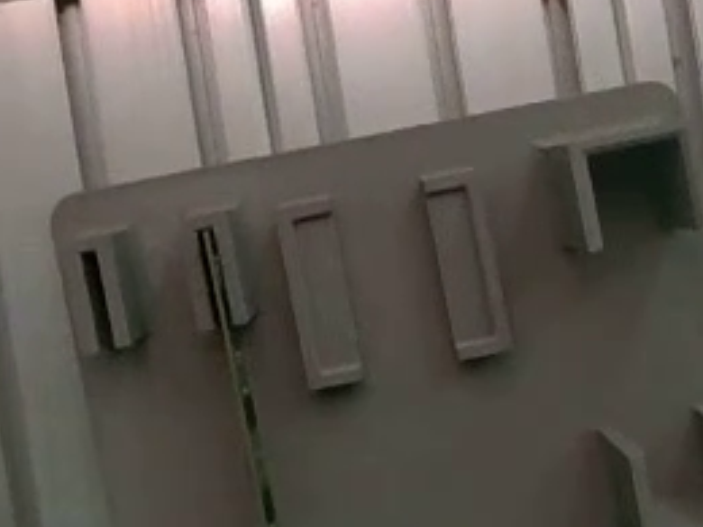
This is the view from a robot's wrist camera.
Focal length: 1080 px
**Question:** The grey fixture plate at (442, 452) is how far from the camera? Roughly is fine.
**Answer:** Approx. 35 cm.

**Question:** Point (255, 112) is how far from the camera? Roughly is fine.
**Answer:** Approx. 35 cm.

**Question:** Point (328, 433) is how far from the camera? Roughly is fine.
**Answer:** Approx. 35 cm.

